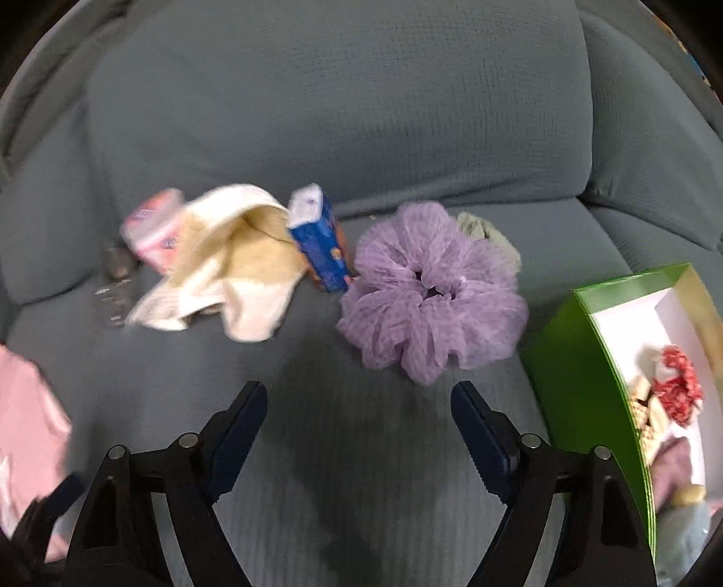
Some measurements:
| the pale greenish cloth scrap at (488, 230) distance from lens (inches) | 7.2 |
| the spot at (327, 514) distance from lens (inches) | 4.9 |
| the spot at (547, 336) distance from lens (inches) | 5.2 |
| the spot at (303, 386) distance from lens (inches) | 6.9 |
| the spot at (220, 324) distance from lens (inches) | 8.6 |
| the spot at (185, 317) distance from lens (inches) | 8.5 |
